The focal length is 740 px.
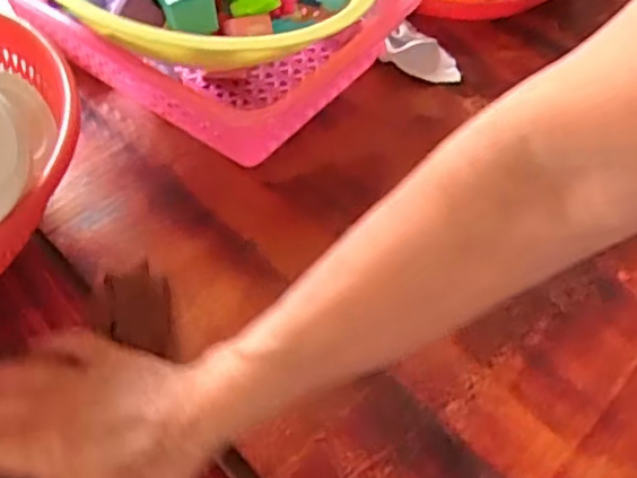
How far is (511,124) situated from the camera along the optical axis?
0.952 feet

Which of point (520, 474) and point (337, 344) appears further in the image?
point (520, 474)

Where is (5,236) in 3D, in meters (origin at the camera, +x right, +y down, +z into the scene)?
(-0.161, -0.001, 0.368)

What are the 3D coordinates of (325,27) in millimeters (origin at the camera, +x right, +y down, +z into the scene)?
(4, -135, 461)

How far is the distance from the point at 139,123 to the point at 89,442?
27.1 cm

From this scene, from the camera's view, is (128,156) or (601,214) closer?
(601,214)

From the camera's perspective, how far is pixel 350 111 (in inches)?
22.27

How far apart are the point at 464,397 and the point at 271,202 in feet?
0.58

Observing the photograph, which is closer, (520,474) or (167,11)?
(520,474)

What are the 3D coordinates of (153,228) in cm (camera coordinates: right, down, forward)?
(-11.1, -0.7, 48.8)

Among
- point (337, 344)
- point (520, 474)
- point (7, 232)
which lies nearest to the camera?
point (337, 344)

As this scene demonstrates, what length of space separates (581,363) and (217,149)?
275 millimetres

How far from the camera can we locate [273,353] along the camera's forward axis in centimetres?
33.3

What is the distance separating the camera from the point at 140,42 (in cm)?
44.7

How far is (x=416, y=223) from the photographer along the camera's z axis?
1.012 feet

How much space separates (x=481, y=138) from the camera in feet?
0.98

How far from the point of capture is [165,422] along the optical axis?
13.67 inches

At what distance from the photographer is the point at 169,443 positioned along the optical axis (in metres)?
0.35

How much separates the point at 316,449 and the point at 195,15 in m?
0.27

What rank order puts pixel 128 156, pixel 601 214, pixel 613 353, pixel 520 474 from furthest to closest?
pixel 128 156, pixel 613 353, pixel 520 474, pixel 601 214

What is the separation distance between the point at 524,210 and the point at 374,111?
0.29m

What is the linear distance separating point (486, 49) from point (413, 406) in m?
0.33

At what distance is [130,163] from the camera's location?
20.55 inches
